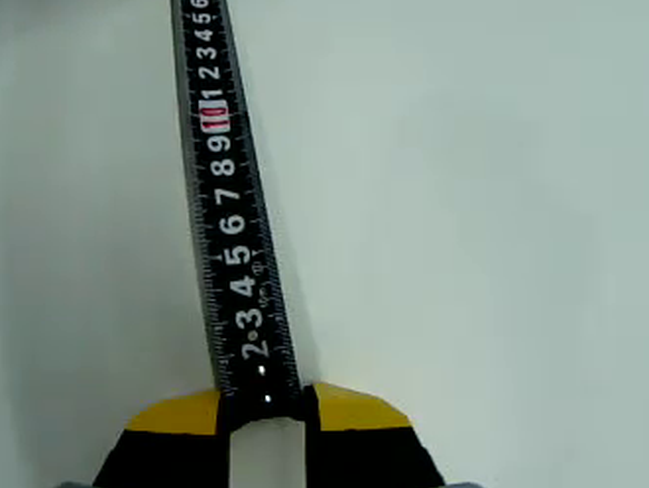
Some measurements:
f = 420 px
Query: In terms of distance from the camera, does pixel [567, 0] exceed the blade located at [223, 201]? Yes or no?
Result: yes
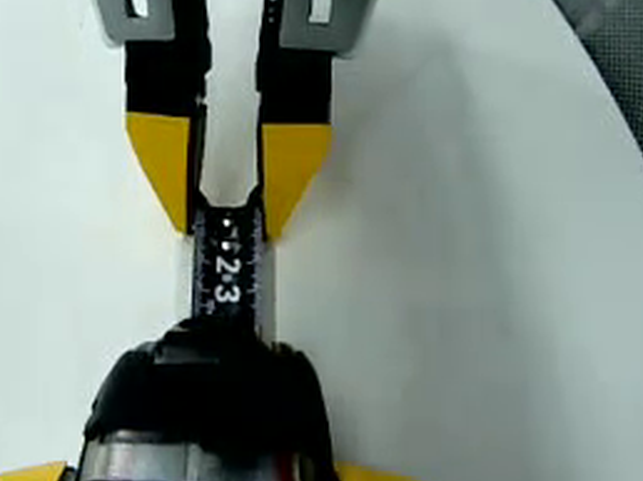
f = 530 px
Query: In terms of distance from the camera, does pixel [33, 400] exceed pixel [61, 73]? Yes or no?
Result: no
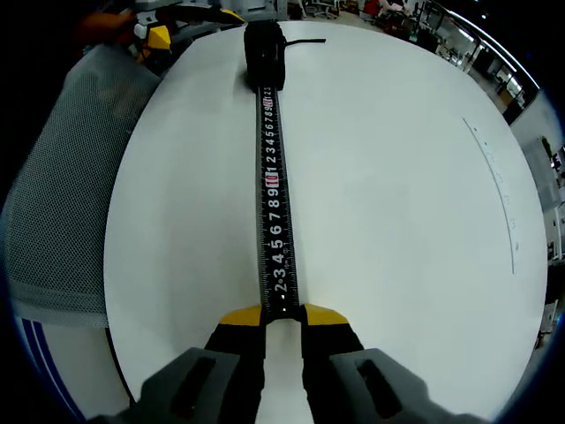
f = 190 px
Query: In terms of distance from the camera, does pixel [375, 326] exceed pixel [213, 100]? Yes or no?
Result: no
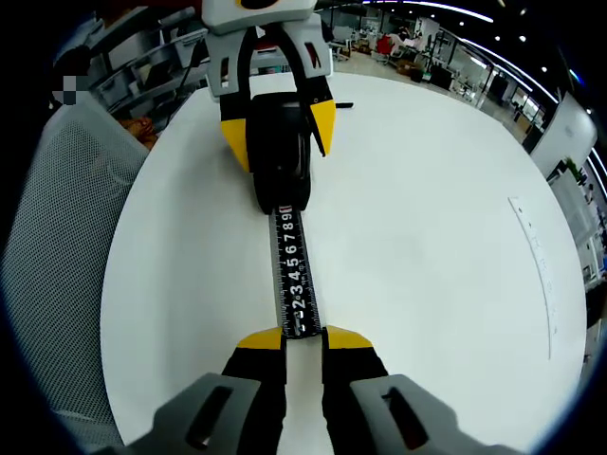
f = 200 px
Query: In terms of distance from the camera, does pixel [286, 108] exceed pixel [198, 274]? Yes or no?
Result: no
